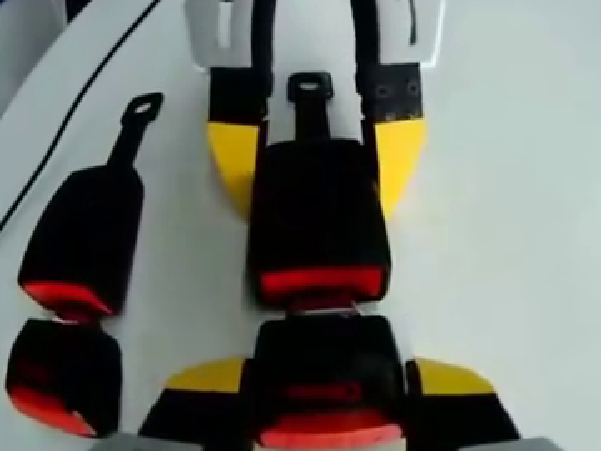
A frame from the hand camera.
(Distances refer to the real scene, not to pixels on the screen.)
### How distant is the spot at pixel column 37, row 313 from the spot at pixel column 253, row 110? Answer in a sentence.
The Euclidean distance from the spot at pixel column 253, row 110 to the spot at pixel column 37, row 313 measures 15.6 cm.

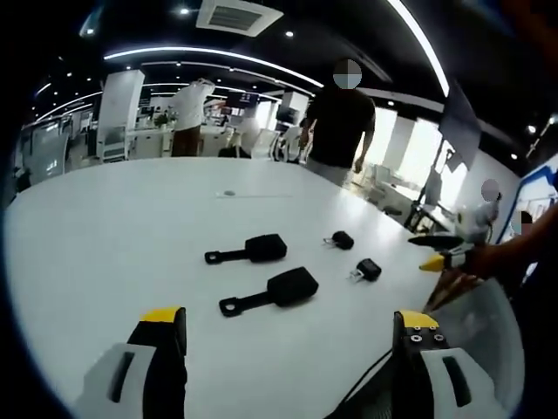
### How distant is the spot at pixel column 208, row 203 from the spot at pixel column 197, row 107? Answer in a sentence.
The Euclidean distance from the spot at pixel column 197, row 107 to the spot at pixel column 208, row 203 measures 225.8 cm.

